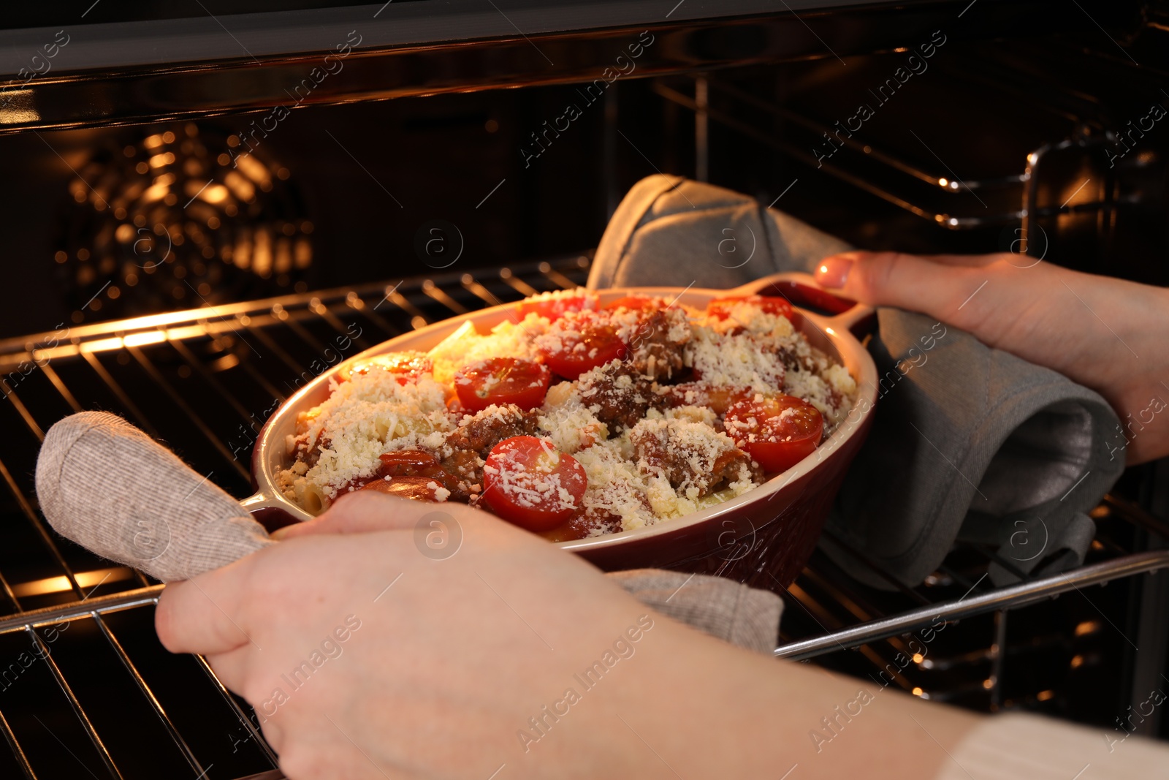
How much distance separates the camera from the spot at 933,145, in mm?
722 mm
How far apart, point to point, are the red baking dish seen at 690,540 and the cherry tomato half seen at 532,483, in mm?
56 mm
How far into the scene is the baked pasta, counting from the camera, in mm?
595 mm
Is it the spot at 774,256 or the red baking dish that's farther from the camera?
The spot at 774,256
